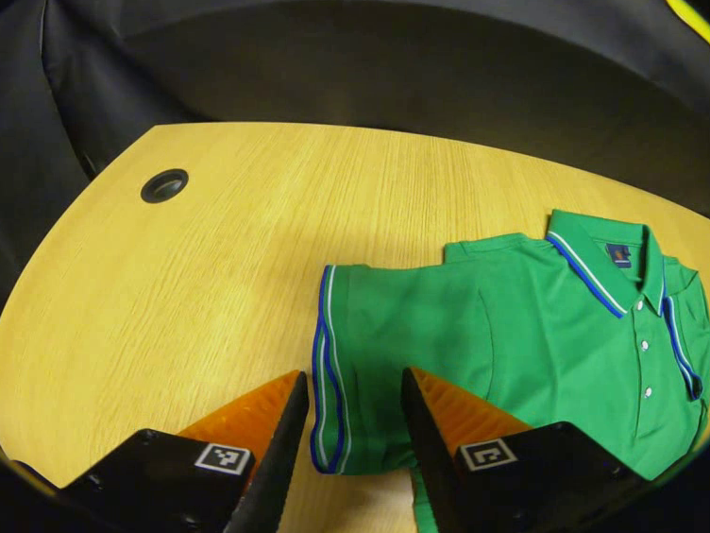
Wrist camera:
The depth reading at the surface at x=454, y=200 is 243 millimetres.
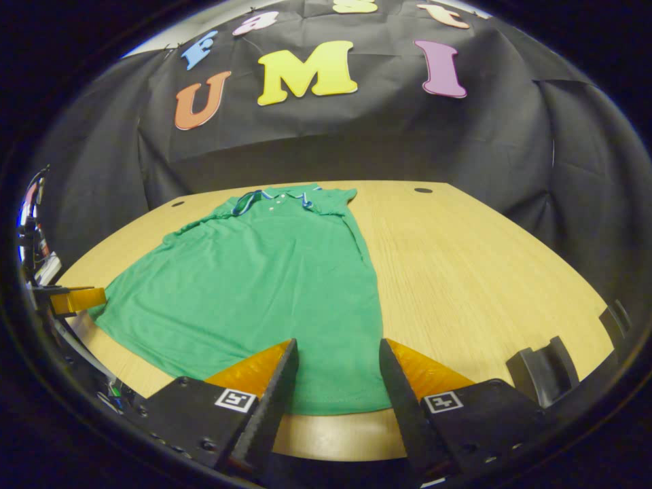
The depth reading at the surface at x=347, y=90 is 534 millimetres.
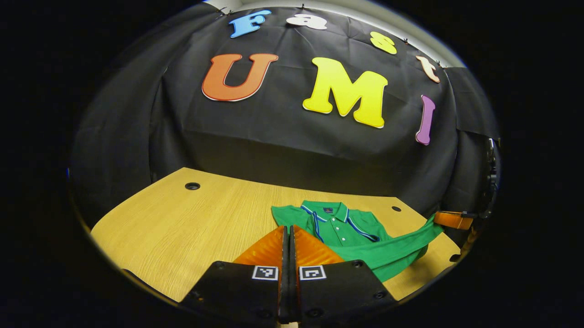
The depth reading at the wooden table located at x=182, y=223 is 232 millimetres.
